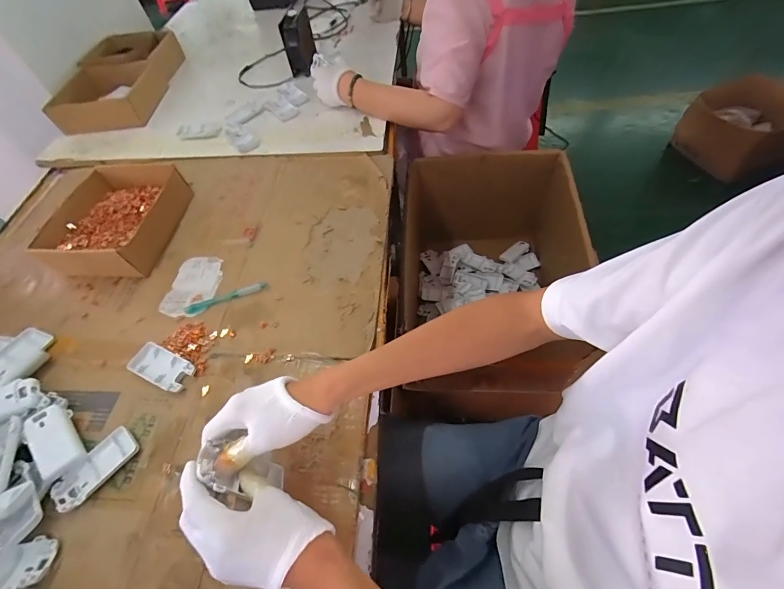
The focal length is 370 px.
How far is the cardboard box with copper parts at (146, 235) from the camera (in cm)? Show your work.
Endpoints: (29, 251), (192, 191)
True span ≈ 31.9 cm
Span in pixels = sqrt((192 - 29)^2 + (251 - 191)^2) = 174 px
Distance = focal length * true span / span in pixels = 370 * 31.9 / 174 = 67.8 cm
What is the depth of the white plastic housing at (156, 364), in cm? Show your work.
Endpoints: (131, 359), (183, 388)
True span ≈ 8.6 cm
Span in pixels = sqrt((183 - 131)^2 + (388 - 359)^2) = 60 px
Distance = focal length * true span / span in pixels = 370 * 8.6 / 60 = 53.0 cm
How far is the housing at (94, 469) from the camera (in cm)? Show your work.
Endpoints: (55, 506), (133, 435)
True span ≈ 13.0 cm
Span in pixels = sqrt((133 - 55)^2 + (506 - 435)^2) = 105 px
Distance = focal length * true span / span in pixels = 370 * 13.0 / 105 = 45.8 cm
